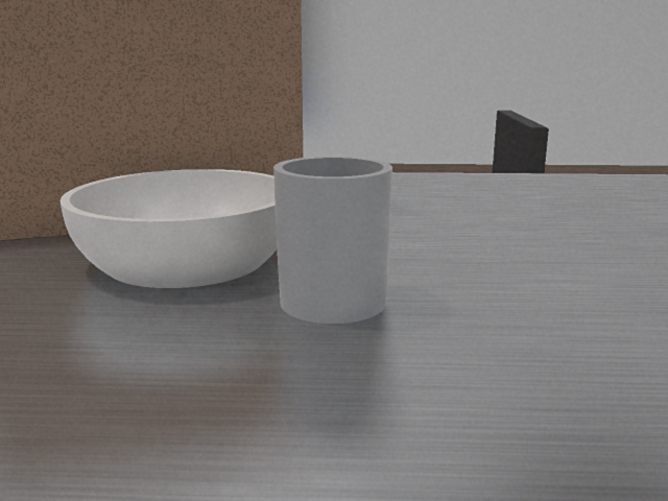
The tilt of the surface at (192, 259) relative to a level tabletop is 67°.
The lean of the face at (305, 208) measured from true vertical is 0°.
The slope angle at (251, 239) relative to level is 75°.
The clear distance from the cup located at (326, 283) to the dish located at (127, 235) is 14 millimetres.
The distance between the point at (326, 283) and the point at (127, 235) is 88 millimetres.
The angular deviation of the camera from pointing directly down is 72°.
